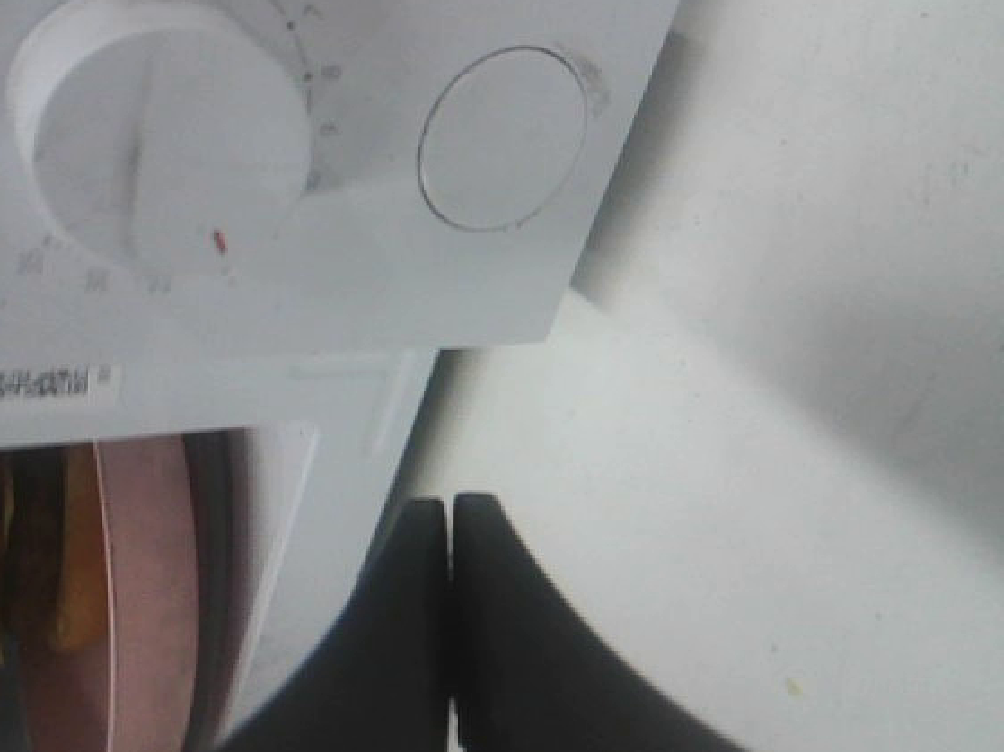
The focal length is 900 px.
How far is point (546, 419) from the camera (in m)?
0.21
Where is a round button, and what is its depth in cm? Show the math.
Pixel: (503, 140)
Edges: (440, 216), (563, 63)
Span in pixels = √((563 - 440)² + (216 - 63)²) = 196 px
Physical span ≈ 3.3 cm
Depth = focal length · physical span / span in pixels = 900 · 3.3 / 196 = 15.2 cm
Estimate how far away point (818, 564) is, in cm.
14.8
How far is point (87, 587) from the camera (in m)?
0.32
